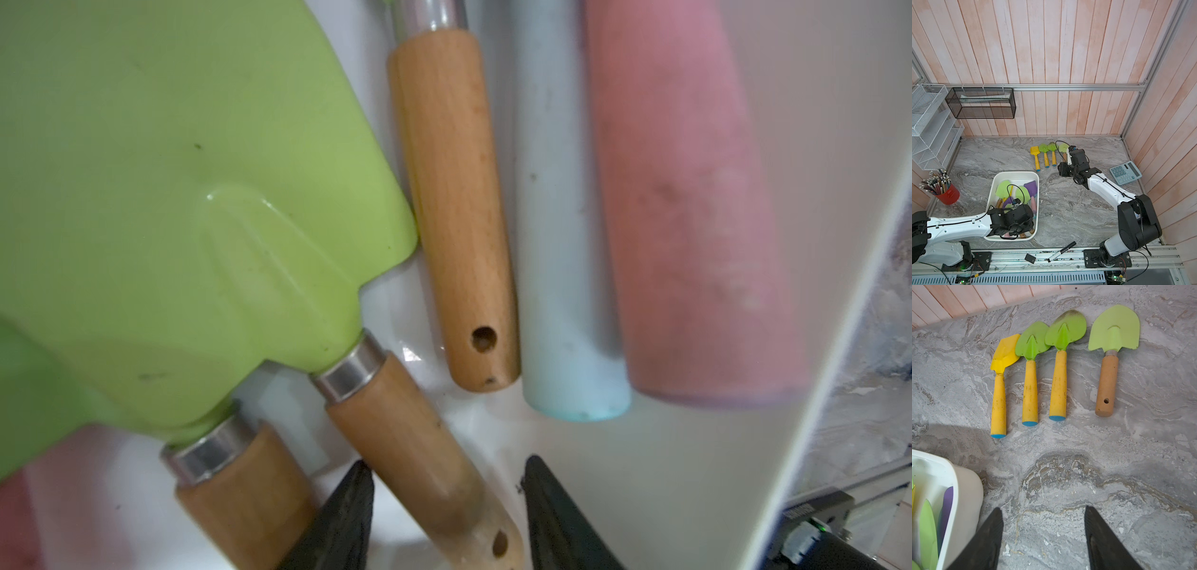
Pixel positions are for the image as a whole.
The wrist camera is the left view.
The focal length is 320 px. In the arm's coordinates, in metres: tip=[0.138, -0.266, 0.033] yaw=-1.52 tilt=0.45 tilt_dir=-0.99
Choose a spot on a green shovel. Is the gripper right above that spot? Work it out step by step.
Green shovel: pixel (418, 444)
Where the gripper would land: (448, 472)
Offset right in the image ≈ -0.009 m
Offset up in the image ≈ 0.014 m
Image right, in the arm's axes = (cos(yaw), sin(yaw)) = (cos(-1.52), sin(-1.52)) = (0.051, -0.999)
Image up, in the arm's axes = (-sin(yaw), cos(yaw)) = (0.999, 0.051)
Move = offset right * image right + offset up * image up = -0.009 * (0.051, -0.999) + 0.014 * (0.999, 0.051) = (0.014, 0.010) m
New position = tip + move = (0.138, -0.266) + (0.014, 0.010) = (0.152, -0.256) m
Distance to move = sqrt(0.014^2 + 0.010^2) = 0.017 m
Lined up (within 0.02 m)? 0.017 < 0.02, so yes
